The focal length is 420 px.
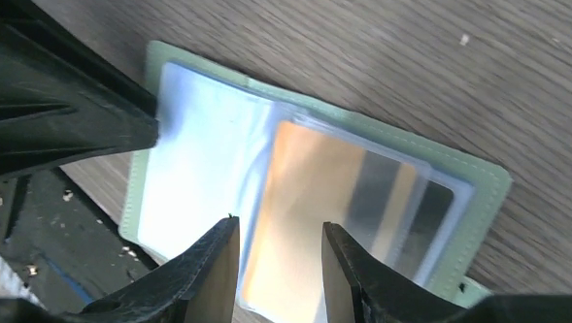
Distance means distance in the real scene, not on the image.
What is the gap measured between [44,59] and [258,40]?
0.078m

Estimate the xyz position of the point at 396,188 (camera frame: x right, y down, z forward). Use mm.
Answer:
(39, 10, 148)

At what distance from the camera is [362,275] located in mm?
91

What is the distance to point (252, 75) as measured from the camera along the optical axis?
174 millimetres

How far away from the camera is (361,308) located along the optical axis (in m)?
0.073

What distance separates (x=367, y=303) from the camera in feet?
0.246

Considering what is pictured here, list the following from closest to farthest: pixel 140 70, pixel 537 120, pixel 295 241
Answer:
pixel 537 120 → pixel 295 241 → pixel 140 70

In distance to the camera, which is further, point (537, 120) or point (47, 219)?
point (47, 219)

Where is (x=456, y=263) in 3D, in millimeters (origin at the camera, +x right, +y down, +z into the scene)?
(60, 36, 145)

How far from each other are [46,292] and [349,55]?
0.260m

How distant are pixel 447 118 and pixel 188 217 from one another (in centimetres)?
12.2

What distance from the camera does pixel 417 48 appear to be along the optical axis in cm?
14.2

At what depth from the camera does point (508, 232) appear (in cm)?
13.9

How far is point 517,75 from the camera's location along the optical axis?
0.425ft

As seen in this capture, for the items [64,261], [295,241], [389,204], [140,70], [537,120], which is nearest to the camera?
[537,120]

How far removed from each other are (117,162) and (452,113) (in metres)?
0.170

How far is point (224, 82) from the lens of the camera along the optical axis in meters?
0.173

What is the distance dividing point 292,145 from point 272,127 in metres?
0.011

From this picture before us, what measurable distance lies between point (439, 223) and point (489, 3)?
0.072 metres

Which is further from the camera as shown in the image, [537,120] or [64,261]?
[64,261]

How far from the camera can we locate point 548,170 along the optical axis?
0.130 meters

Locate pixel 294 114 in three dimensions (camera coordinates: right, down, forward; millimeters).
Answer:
(3, -18, 161)

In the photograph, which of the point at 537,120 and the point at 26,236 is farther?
the point at 26,236
